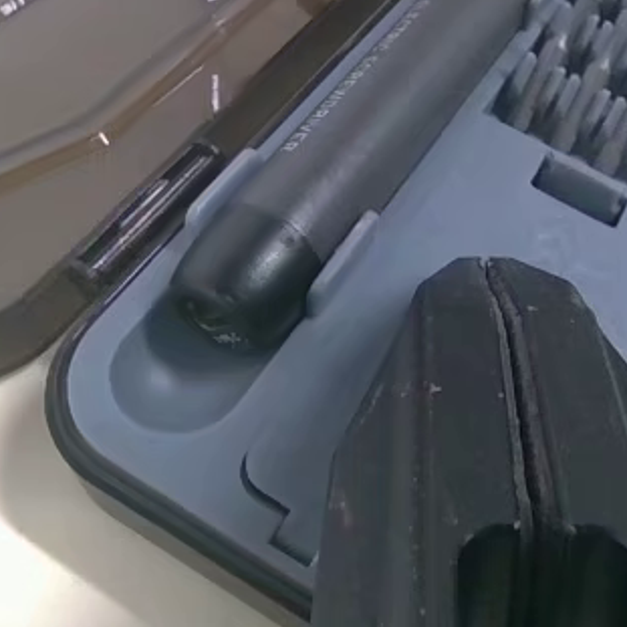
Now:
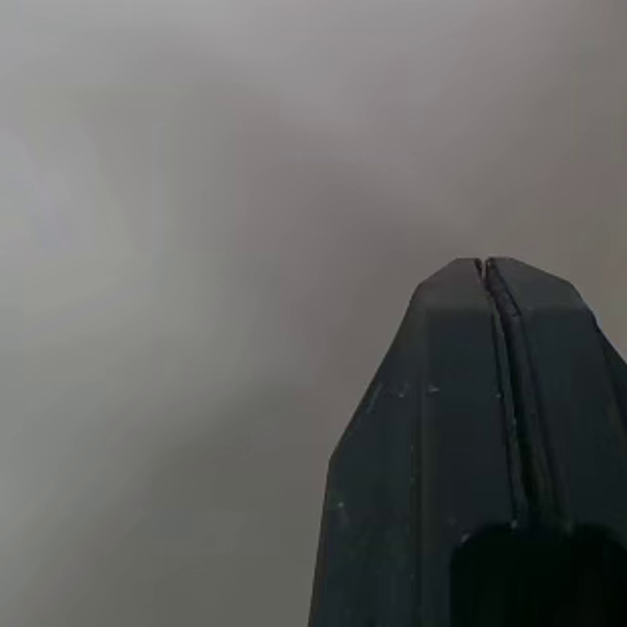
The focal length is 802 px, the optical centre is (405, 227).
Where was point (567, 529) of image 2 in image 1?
on the gripper
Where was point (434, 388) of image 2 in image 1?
on the gripper
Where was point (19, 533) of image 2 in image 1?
out of view
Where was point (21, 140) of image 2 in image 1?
out of view
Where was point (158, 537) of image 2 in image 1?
out of view
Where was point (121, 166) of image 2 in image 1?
out of view
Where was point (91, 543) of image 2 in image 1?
out of view
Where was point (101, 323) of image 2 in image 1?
out of view
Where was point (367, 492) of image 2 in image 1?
on the gripper
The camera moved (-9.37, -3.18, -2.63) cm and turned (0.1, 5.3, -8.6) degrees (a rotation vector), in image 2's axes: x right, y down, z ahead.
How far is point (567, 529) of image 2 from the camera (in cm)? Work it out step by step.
Match in image 1: it moves with the camera, so can't triangulate
Estimated depth ~ 5.9 cm
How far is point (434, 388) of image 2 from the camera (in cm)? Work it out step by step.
Match in image 1: it moves with the camera, so can't triangulate
Estimated depth ~ 6.8 cm
